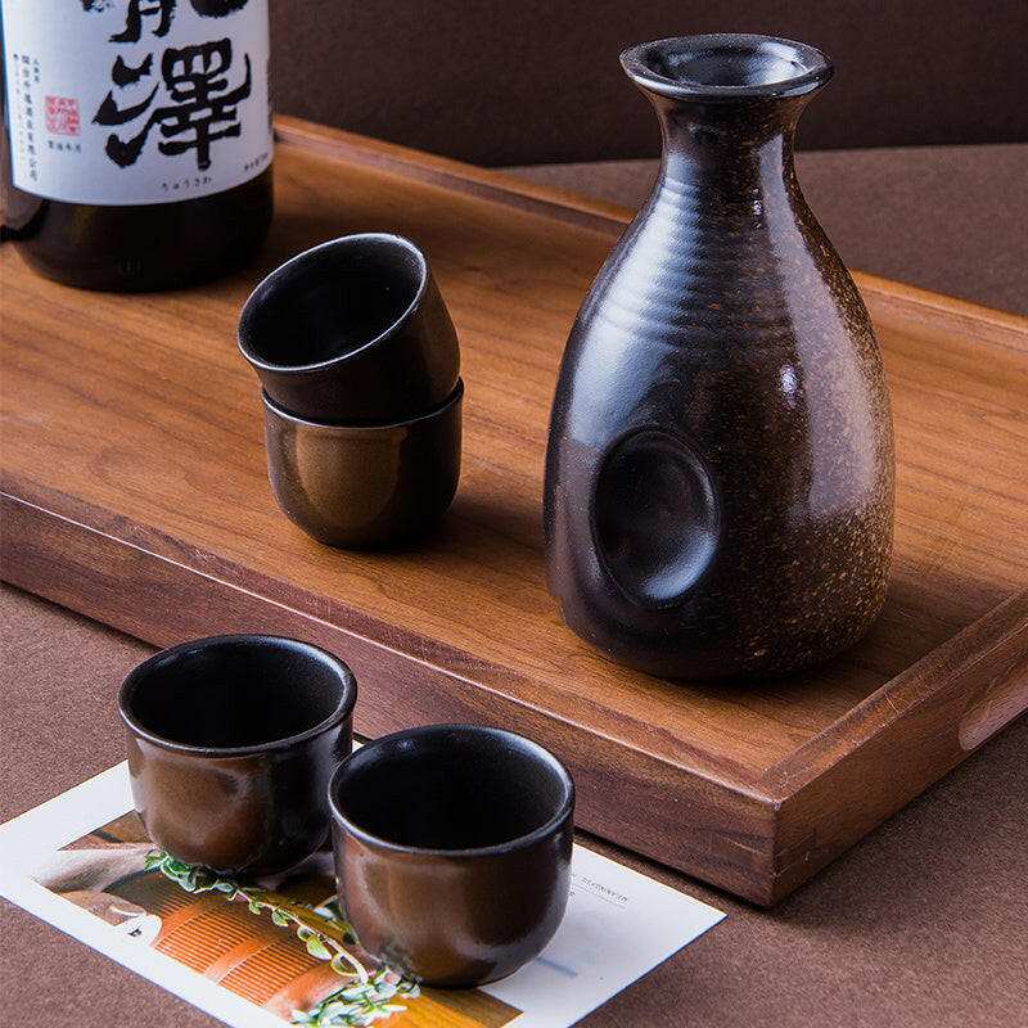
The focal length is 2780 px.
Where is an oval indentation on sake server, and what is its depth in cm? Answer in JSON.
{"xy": [654, 517], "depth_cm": 66.6}
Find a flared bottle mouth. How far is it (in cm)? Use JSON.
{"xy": [726, 67], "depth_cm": 66.0}
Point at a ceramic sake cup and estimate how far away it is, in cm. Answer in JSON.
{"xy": [452, 851], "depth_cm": 58.3}
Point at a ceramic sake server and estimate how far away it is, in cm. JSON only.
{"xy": [720, 395], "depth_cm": 64.5}
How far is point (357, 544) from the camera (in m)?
0.745
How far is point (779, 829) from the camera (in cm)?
63.7
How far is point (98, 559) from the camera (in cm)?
75.4
